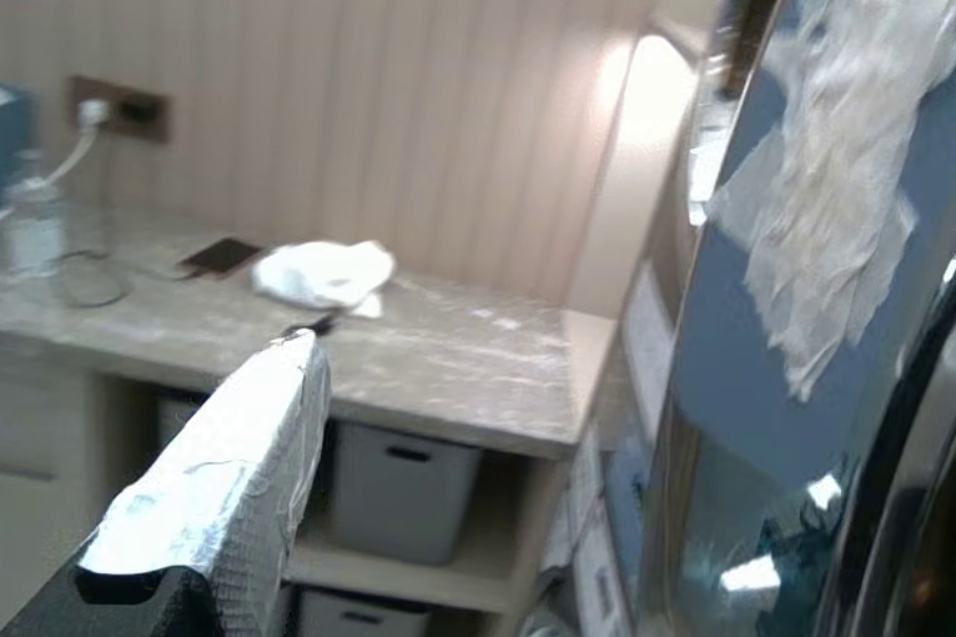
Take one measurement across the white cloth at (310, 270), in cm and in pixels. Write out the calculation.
Physical size ≈ 21.8 cm
Edges: (259, 263), (386, 281)
Size in pixels = √((386 − 259)² + (281 − 263)²) = 128 px
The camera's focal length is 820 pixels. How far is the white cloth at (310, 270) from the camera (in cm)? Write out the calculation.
Distance = focal length × physical size ÷ size in pixels = 820 × 21.8 ÷ 128 = 139.7 cm
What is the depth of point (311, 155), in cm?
151.6
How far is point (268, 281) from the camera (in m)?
1.405
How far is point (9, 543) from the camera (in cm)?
134.9
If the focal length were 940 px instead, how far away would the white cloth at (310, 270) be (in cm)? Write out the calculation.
Distance = focal length × physical size ÷ size in pixels = 940 × 21.8 ÷ 128 = 160.1 cm
